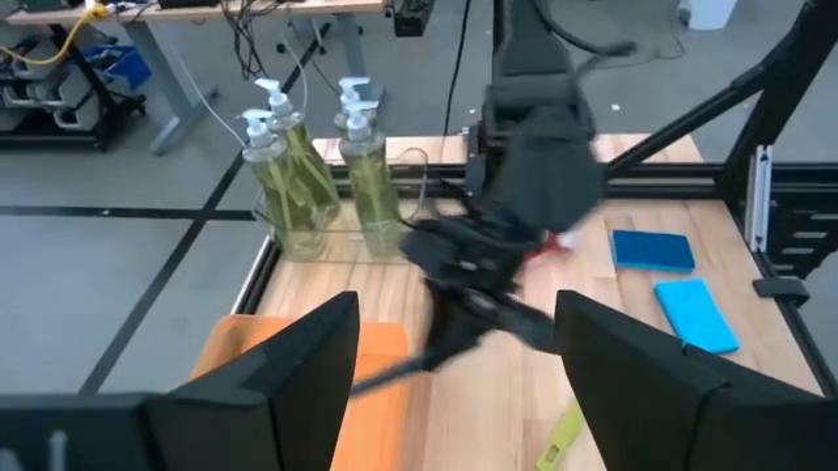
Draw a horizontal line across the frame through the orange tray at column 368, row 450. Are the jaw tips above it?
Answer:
yes
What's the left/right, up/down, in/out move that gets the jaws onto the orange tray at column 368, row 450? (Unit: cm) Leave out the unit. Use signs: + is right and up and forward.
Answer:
[-7, -34, 28]
